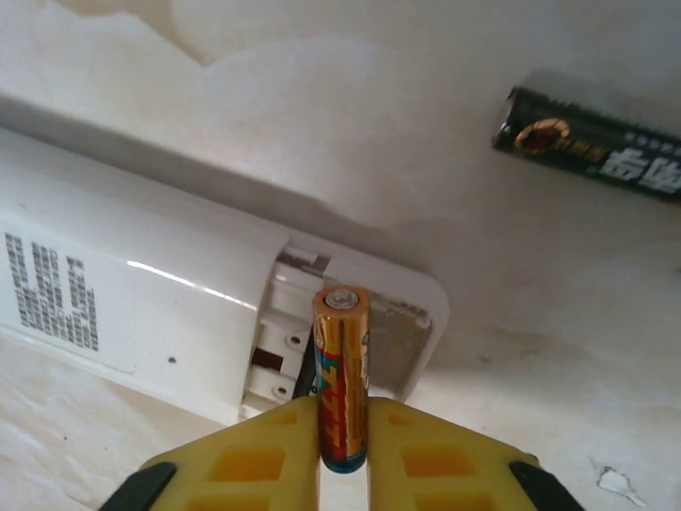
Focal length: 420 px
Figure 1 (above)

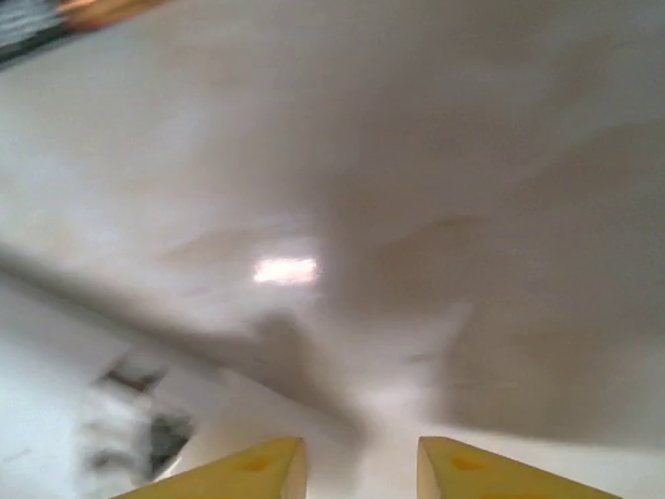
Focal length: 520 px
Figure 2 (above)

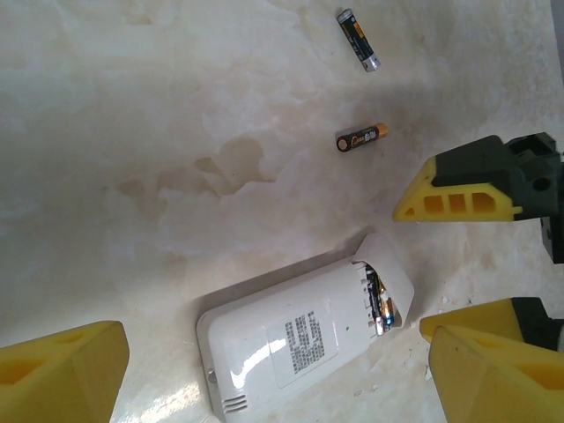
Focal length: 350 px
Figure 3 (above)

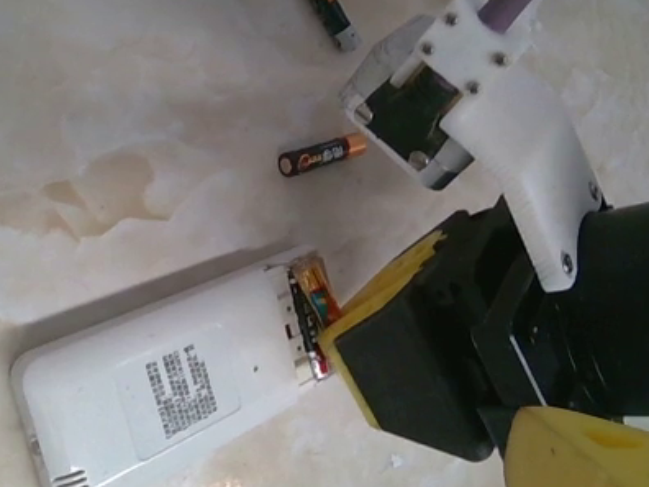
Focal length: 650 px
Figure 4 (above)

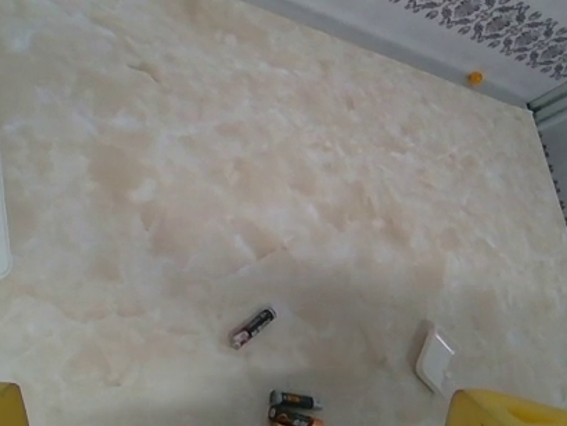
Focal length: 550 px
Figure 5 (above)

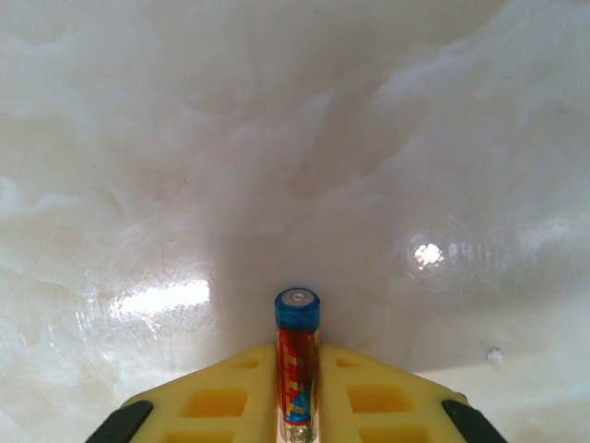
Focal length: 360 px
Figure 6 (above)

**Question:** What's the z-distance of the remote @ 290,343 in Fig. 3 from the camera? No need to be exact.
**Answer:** About 166 millimetres from the camera.

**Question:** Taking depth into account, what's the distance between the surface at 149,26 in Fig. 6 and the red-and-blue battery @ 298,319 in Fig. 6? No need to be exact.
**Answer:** Straight line: 65 millimetres.

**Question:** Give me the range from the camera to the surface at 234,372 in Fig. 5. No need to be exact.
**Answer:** The depth is 382 millimetres.

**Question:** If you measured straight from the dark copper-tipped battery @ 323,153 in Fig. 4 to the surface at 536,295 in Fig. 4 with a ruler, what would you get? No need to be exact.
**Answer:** Just about 120 millimetres.

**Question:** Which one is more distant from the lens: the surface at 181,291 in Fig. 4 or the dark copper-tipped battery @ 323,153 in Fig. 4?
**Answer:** The dark copper-tipped battery @ 323,153 in Fig. 4 is further away.

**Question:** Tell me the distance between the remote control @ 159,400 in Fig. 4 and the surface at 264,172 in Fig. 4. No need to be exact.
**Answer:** roughly 99 millimetres

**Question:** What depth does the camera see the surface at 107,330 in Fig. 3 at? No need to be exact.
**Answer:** Depth: 84 millimetres.

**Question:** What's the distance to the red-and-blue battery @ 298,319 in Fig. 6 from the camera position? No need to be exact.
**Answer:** Somewhere near 81 millimetres.

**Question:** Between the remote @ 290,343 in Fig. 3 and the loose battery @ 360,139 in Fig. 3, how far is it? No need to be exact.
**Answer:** The distance is about 130 millimetres.

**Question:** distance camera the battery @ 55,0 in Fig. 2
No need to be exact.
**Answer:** Roughly 70 millimetres.

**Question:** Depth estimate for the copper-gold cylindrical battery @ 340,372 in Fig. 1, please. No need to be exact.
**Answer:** It's roughly 75 millimetres from the lens.

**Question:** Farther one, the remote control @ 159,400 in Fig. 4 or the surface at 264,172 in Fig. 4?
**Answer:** Farther: the surface at 264,172 in Fig. 4

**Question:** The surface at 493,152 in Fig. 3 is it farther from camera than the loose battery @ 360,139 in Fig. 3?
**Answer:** No.

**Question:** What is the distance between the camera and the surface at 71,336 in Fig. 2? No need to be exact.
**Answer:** Its depth is about 106 millimetres.

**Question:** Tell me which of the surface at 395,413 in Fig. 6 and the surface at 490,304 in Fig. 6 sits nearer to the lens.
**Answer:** The surface at 395,413 in Fig. 6 is closer to the camera.

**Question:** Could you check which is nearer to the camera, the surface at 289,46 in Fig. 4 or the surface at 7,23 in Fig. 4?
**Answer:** Going with the surface at 7,23 in Fig. 4.

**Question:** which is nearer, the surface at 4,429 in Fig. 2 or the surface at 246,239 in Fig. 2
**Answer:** Should be the surface at 246,239 in Fig. 2.

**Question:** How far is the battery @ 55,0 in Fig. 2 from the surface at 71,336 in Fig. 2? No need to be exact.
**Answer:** Roughly 64 millimetres in a straight line.

